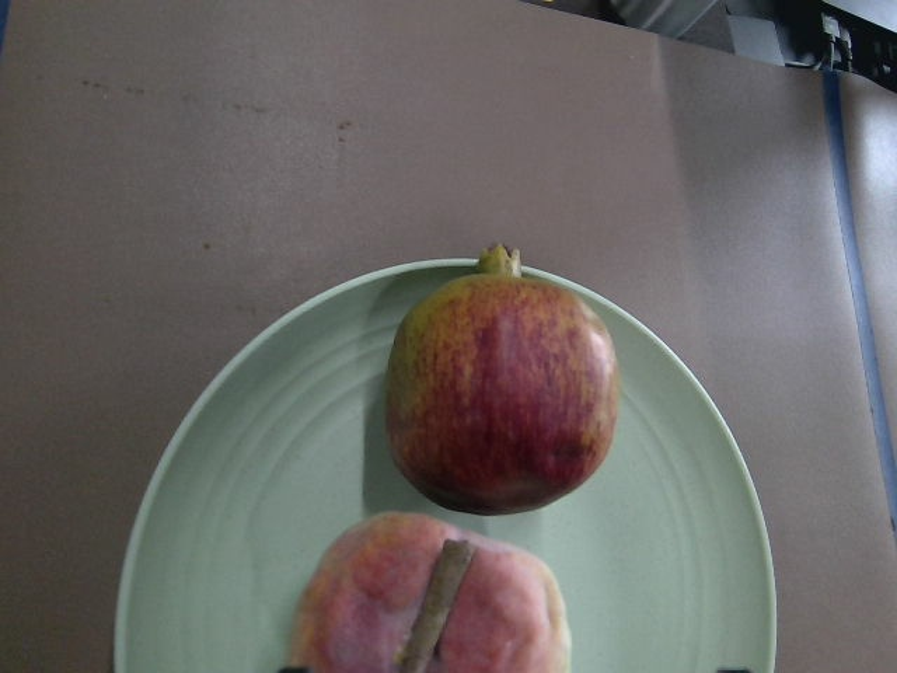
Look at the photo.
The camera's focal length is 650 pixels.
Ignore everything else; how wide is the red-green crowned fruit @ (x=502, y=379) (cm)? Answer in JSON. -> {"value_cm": 7.7}
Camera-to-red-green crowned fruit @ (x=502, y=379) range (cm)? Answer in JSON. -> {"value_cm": 17.9}
